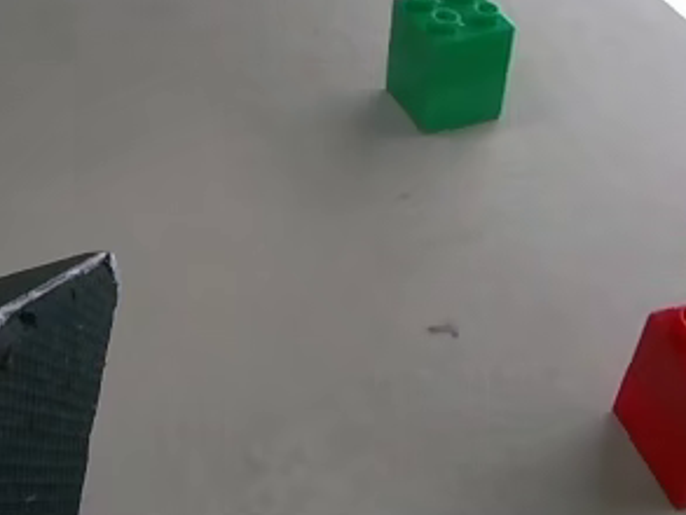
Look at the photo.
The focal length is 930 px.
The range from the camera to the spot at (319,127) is 30 centimetres.
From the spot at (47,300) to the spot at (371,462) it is 15 centimetres.
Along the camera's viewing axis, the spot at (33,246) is 26 centimetres out.
